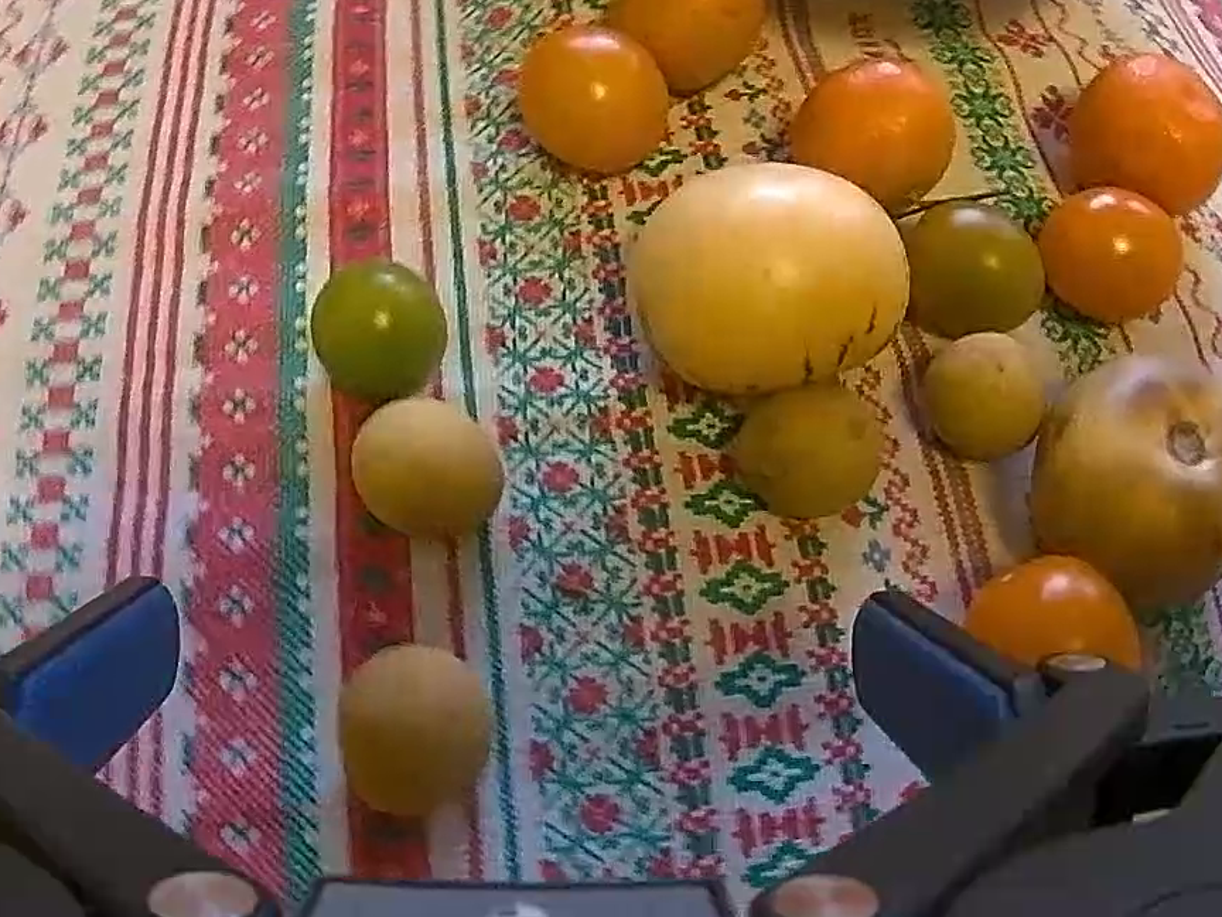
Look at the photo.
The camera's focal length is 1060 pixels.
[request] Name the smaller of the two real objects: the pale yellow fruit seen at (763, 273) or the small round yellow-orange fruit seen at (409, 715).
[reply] small round yellow-orange fruit
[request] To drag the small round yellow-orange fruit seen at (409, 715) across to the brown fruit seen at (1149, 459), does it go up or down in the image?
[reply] up
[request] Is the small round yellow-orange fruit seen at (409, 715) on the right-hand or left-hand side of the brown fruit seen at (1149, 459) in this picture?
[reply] left
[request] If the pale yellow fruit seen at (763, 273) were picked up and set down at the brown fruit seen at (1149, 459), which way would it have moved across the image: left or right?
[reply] right
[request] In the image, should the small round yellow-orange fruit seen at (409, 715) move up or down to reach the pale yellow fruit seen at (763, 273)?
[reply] up
